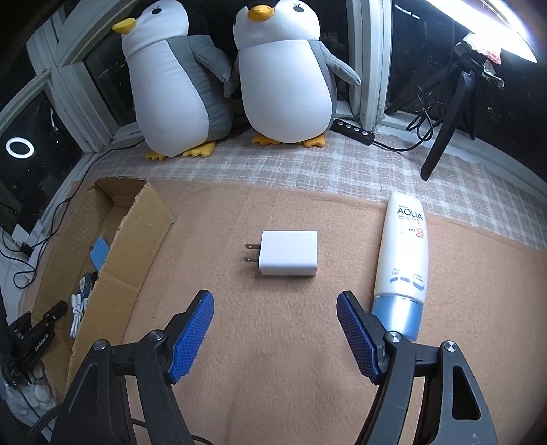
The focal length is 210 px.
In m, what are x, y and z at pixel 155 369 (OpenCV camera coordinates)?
(-0.041, 0.045, 0.053)

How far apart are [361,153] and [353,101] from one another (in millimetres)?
103

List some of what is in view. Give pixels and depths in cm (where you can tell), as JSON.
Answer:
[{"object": "white sunscreen tube", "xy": [402, 260], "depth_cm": 14.4}, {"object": "white charger plug", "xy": [287, 253], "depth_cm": 16.9}, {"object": "cable switch", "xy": [352, 130]}, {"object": "black tripod leg", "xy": [441, 137], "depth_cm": 17.3}]

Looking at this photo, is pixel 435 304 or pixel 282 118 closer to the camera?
pixel 435 304

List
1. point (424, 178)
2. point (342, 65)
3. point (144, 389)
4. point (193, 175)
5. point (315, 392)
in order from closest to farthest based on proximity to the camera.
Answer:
point (144, 389), point (315, 392), point (342, 65), point (424, 178), point (193, 175)

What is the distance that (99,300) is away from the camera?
0.442 feet

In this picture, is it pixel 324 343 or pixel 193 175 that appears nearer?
pixel 324 343

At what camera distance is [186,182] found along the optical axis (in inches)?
10.52

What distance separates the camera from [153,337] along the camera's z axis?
68mm

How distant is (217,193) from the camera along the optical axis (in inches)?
9.72

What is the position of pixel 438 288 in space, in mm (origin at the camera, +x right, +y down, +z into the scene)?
(154, 47, 150)

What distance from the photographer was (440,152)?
18.3 centimetres

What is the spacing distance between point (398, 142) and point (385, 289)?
0.775ft

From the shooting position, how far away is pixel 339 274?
175 millimetres

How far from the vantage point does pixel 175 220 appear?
9.30 inches

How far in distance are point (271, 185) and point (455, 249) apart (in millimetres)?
224

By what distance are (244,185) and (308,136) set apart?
0.11 meters

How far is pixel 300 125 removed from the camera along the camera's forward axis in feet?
0.77
